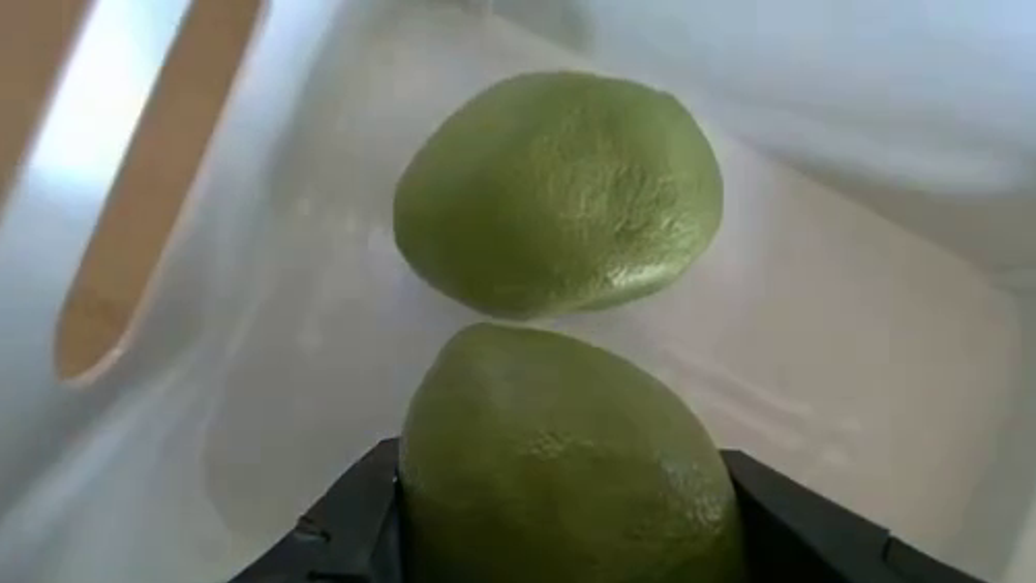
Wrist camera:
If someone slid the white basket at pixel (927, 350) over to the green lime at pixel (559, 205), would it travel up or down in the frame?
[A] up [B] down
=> [A]
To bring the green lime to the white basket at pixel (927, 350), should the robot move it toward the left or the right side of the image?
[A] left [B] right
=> [B]
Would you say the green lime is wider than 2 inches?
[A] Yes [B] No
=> [B]
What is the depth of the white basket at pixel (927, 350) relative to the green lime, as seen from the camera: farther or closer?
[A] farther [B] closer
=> [A]
